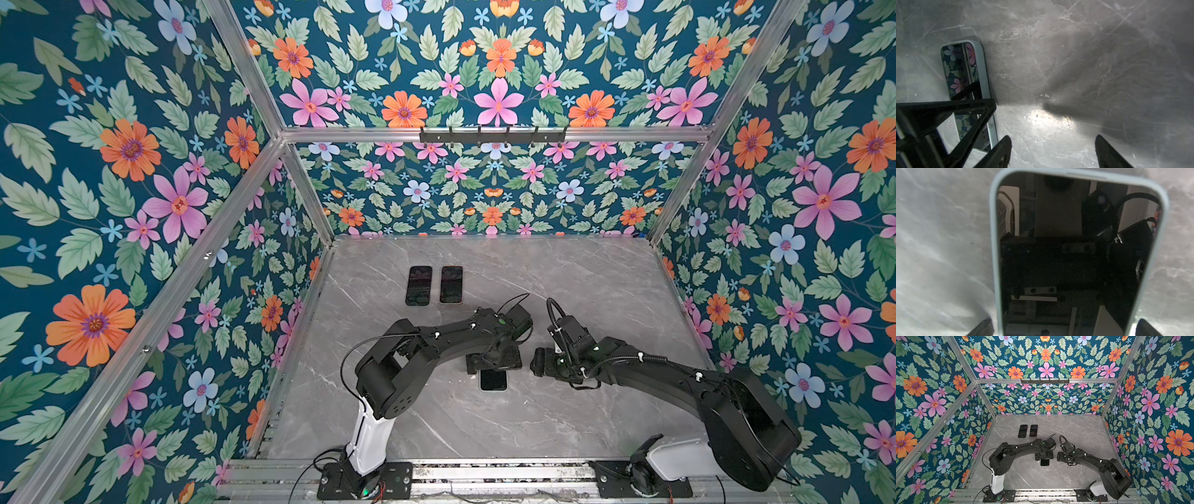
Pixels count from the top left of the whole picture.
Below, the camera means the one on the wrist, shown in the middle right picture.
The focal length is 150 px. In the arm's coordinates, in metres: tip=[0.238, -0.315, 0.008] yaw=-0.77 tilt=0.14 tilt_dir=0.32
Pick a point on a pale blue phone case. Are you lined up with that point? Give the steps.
Pale blue phone case: at (995, 244)
Where the gripper would land: (1064, 329)
Offset right in the picture ≈ -0.035 m
Offset up in the picture ≈ 0.053 m
Picture right, in the arm's axes = (cos(yaw), sin(yaw)) = (cos(-0.77), sin(-0.77)) = (0.718, -0.696)
Picture up, in the arm's axes = (-sin(yaw), cos(yaw)) = (0.696, 0.718)
Move = offset right × picture right + offset up × picture up = -0.035 × (0.718, -0.696) + 0.053 × (0.696, 0.718) = (0.012, 0.062) m
Target = tip + move = (0.238, -0.315) + (0.012, 0.062) = (0.250, -0.253) m
Distance to move = √(0.012² + 0.062²) = 0.063 m
Lined up (within 0.02 m)? 0.063 ≥ 0.02, so no
